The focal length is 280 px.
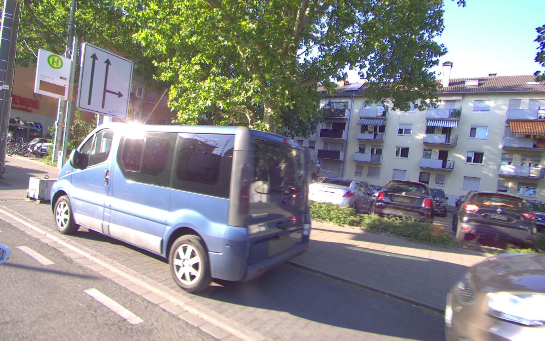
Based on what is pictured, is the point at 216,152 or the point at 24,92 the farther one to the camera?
the point at 24,92

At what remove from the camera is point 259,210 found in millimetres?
3128

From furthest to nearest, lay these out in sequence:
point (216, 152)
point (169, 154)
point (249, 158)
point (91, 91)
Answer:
point (91, 91) → point (169, 154) → point (216, 152) → point (249, 158)

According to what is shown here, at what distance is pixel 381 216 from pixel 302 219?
5.48m

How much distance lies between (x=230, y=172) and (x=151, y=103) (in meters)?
37.5

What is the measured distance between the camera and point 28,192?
26.1ft

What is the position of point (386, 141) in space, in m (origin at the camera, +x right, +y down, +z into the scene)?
(14.46, -4.45, 35.85)

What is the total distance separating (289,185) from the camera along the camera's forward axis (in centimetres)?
367

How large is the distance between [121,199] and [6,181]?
29.2 ft

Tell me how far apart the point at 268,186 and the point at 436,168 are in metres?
34.1

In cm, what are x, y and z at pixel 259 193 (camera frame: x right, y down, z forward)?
(-16, 17, 315)

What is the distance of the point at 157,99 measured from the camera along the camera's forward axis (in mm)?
36752

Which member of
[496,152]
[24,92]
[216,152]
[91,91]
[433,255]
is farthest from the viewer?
[496,152]

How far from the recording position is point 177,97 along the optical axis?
11471 millimetres

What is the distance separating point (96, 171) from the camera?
13.9 ft

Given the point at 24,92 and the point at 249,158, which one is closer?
the point at 249,158

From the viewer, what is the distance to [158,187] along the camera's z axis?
3483 millimetres

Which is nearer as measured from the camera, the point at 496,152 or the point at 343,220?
the point at 343,220

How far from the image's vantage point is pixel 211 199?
3.08 meters

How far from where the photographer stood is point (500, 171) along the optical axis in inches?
1152

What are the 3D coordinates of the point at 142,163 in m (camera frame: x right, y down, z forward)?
(-1.86, -0.20, 3.99)

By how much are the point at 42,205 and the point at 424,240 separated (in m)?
9.44

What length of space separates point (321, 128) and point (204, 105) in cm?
3152
